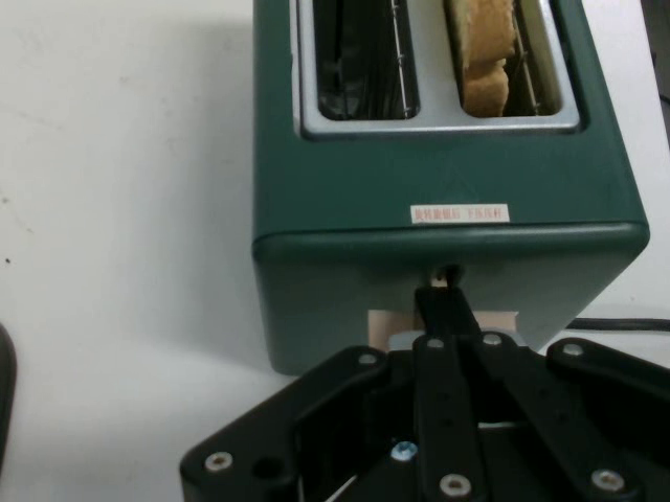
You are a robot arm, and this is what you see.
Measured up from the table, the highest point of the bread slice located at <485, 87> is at 0.163 m.
